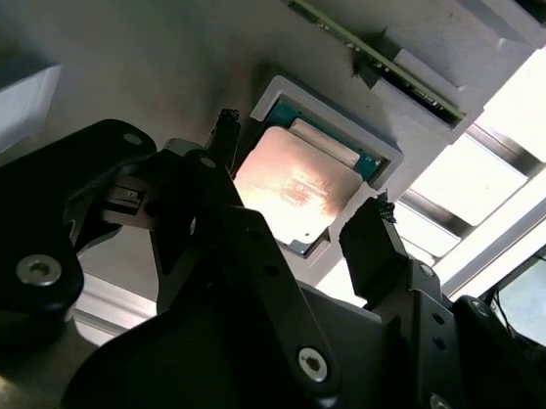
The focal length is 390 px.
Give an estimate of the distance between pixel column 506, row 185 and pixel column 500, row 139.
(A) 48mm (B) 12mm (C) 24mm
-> C
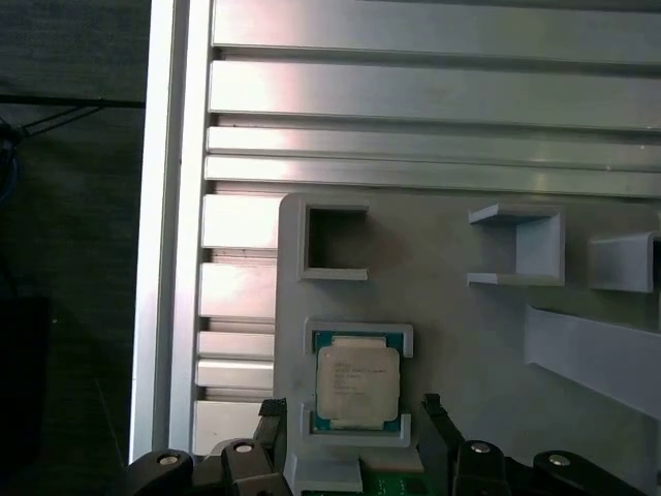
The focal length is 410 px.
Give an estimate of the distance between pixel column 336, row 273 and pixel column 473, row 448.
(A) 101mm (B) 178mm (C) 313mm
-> A
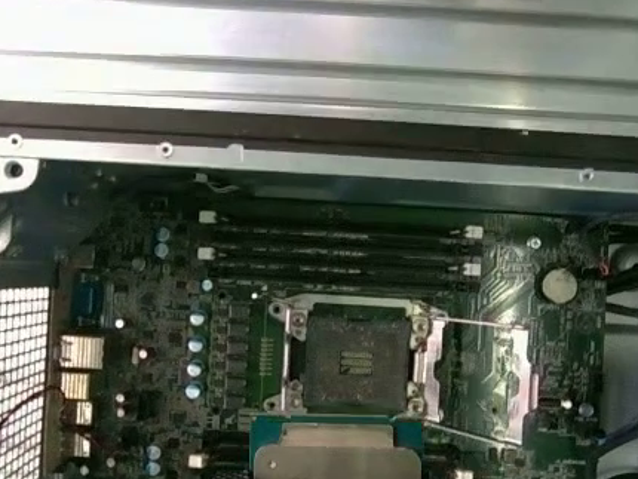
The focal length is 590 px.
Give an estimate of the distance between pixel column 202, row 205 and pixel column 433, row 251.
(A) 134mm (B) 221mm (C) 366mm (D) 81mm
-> A
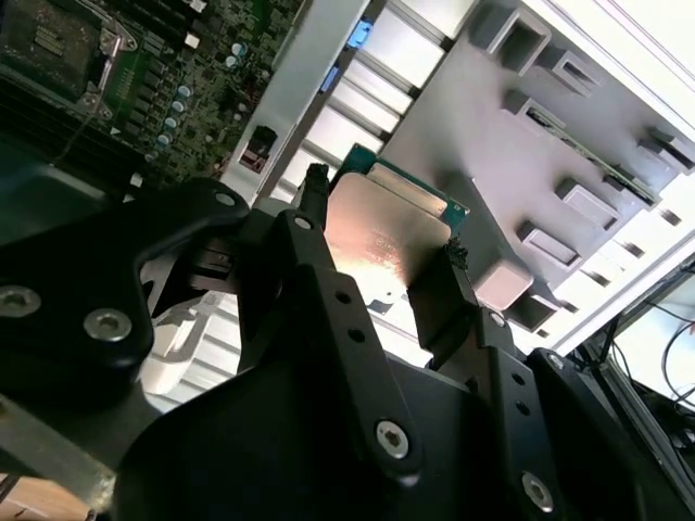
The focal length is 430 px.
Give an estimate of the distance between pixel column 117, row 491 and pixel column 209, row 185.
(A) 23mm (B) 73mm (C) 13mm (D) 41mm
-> B
